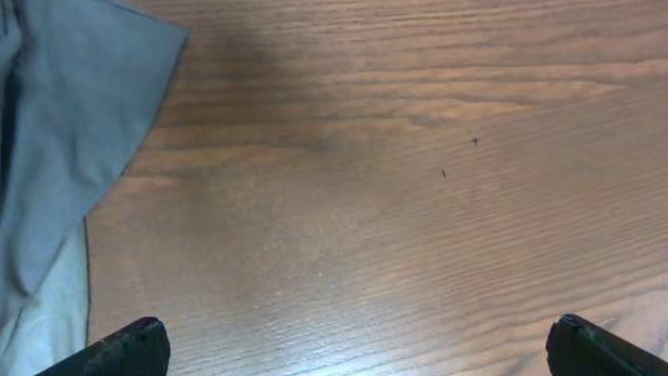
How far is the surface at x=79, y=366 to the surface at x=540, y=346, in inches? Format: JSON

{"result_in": 12.0}

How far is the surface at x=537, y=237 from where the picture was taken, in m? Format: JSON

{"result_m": 0.302}

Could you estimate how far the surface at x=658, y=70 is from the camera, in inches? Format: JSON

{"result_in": 13.8}

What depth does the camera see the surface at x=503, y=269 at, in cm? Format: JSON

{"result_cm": 29.4}

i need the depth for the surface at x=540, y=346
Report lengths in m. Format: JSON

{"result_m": 0.287}

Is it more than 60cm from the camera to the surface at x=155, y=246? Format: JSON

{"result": false}

